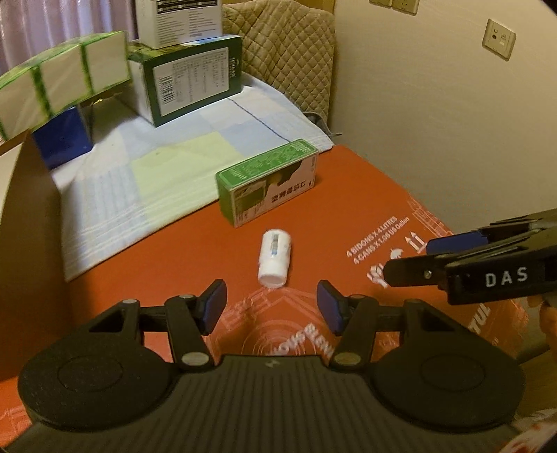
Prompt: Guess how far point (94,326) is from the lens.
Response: 6.8 centimetres

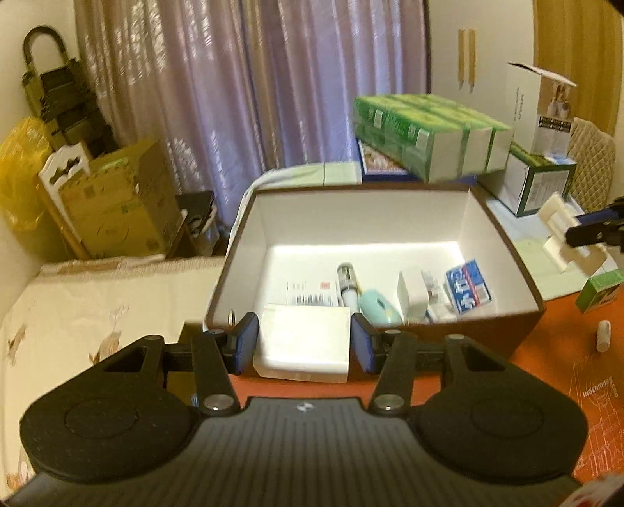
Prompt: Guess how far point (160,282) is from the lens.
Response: 87.2 centimetres

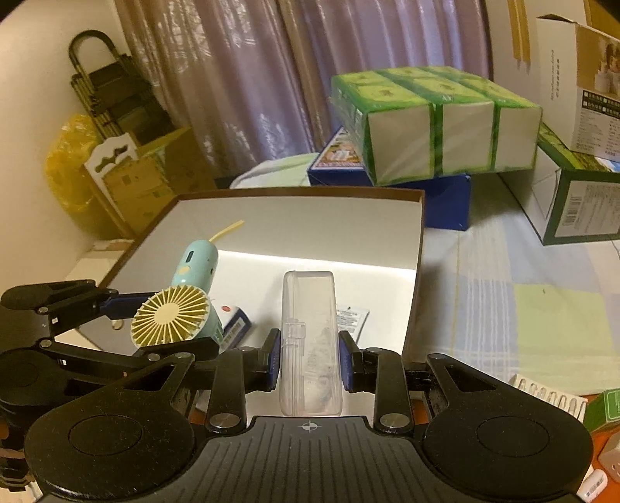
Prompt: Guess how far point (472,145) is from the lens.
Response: 28.3 centimetres

